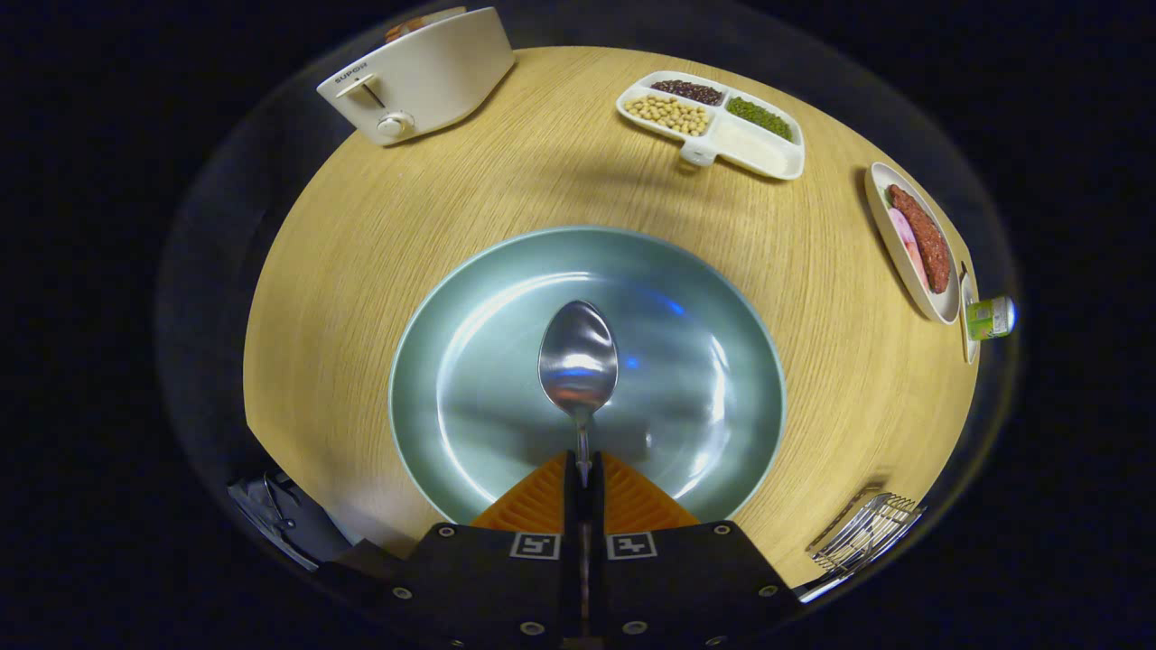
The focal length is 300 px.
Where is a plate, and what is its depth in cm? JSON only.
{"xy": [692, 416], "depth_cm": 14.8}
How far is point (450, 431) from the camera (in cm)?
15.4
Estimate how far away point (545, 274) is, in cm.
15.4
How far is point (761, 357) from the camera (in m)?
0.131
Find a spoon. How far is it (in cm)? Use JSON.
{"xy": [580, 353], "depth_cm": 14.3}
